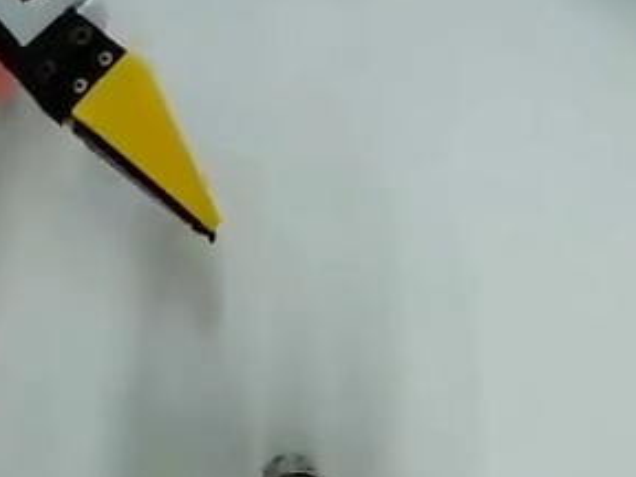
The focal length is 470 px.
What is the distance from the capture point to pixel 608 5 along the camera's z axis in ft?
0.89

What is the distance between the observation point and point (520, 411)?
142 millimetres

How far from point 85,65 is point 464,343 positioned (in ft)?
0.47

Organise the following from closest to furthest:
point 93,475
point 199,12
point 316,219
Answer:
point 93,475
point 316,219
point 199,12

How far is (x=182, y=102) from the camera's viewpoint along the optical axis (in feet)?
0.61

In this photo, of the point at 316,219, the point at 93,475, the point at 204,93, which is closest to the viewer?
the point at 93,475

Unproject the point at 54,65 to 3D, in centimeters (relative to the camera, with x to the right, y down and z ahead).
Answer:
(-6.4, -4.6, 9.8)

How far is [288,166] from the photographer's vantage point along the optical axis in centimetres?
17.4

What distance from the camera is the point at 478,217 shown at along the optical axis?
173mm

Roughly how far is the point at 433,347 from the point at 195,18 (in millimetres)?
186

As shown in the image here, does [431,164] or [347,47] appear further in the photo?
[347,47]

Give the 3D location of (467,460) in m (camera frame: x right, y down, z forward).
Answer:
(0.049, 0.069, 0.133)

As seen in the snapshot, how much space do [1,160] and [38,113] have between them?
1.07 inches

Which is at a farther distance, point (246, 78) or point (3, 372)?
point (246, 78)

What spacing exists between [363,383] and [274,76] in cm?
13.1

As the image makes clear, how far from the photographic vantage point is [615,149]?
202mm

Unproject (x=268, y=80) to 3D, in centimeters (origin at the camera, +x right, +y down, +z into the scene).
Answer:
(-2.0, -6.8, 19.3)

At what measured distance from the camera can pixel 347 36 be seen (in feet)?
0.69

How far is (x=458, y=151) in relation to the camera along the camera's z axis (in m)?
0.19

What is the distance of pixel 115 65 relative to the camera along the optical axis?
0.339 feet

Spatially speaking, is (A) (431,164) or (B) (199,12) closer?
(A) (431,164)

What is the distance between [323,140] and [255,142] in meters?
0.03

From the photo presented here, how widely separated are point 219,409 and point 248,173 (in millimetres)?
85
